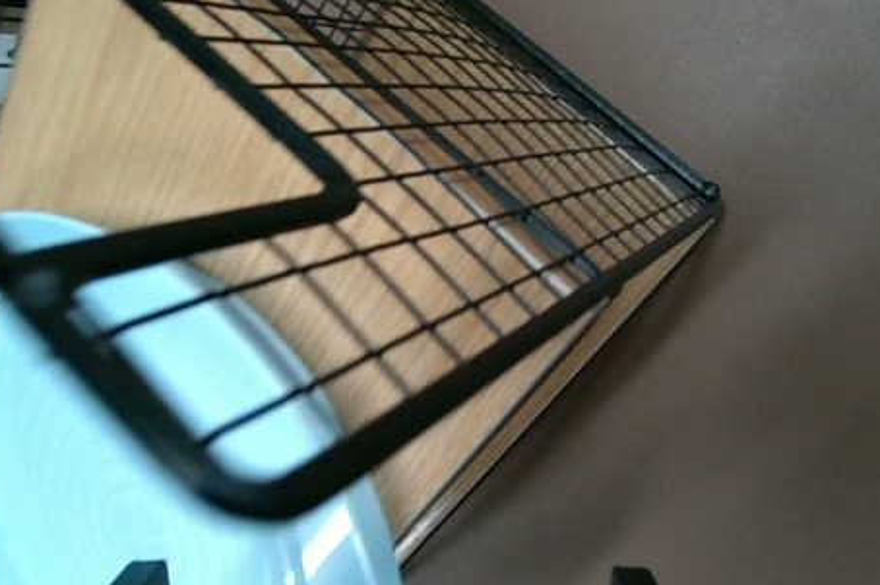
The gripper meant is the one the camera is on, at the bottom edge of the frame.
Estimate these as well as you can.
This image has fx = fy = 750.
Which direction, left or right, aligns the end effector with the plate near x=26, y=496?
left
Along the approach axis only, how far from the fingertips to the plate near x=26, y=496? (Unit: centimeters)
6.6
